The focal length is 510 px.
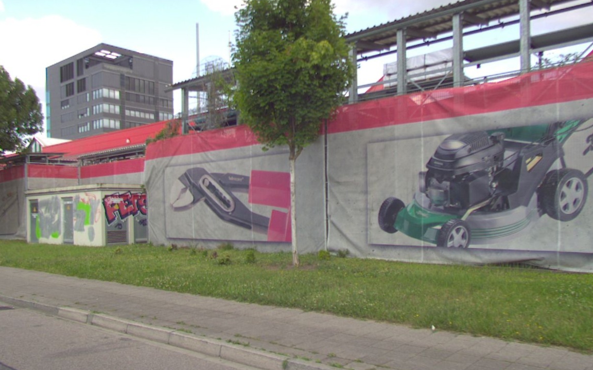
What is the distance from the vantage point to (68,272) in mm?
13082

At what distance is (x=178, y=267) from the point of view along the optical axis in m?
12.8

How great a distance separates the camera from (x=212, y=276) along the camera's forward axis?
10981 millimetres

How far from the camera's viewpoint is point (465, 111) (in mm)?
11790

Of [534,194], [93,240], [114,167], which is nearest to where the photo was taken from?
[534,194]

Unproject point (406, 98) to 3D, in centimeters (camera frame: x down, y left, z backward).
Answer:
(-202, -265, -1278)

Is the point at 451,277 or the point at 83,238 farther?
the point at 83,238

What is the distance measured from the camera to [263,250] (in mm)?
15619

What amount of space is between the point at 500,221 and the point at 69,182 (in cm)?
2470

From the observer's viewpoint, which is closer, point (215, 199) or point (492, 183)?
point (492, 183)

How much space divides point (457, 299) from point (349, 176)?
6053 millimetres

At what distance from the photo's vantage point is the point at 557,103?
10.7m

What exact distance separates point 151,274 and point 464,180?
24.7 ft

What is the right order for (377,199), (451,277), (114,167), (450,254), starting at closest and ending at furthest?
(451,277)
(450,254)
(377,199)
(114,167)

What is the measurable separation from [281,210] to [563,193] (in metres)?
7.35

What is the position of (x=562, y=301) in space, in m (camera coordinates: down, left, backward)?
(1.64, -3.81, -7.61)

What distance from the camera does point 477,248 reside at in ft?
37.9

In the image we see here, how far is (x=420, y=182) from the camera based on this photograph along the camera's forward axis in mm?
12527

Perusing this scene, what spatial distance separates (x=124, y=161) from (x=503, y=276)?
2250 centimetres

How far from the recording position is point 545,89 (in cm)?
1086

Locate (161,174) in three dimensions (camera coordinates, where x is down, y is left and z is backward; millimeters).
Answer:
(-371, 4994, -18765)

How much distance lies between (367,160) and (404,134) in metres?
1.17

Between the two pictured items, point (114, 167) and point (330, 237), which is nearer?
point (330, 237)
